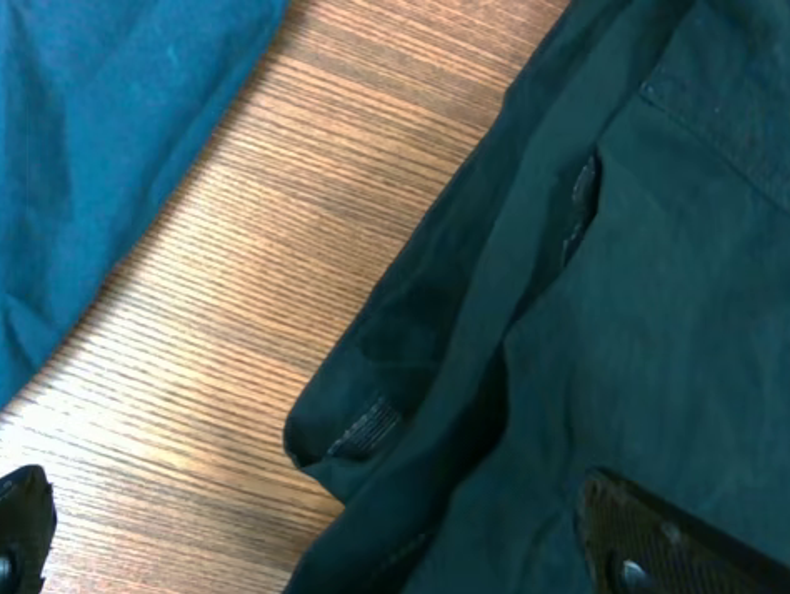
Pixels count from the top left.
Give the straight-line distance between the dark cloth at pixel (x=42, y=109) and the tool tip. [cm] Say it as you would aloud.
=> twelve centimetres
